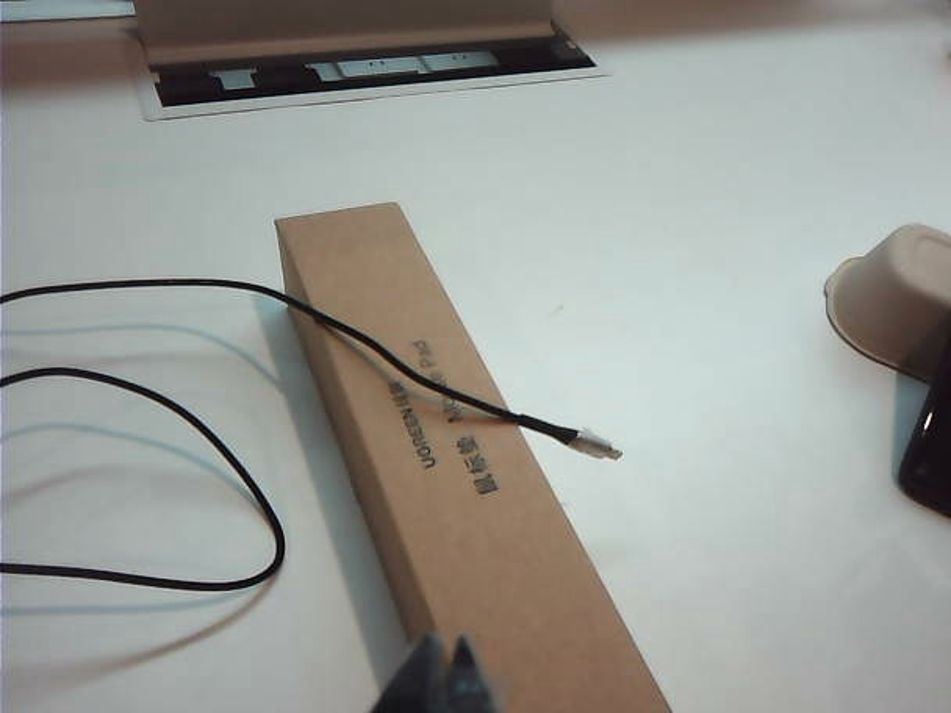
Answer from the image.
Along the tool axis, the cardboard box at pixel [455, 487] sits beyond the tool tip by 16.2 cm.
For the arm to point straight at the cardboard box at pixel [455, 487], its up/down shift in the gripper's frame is 9.7 cm down.
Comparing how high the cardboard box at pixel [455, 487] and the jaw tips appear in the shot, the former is higher.
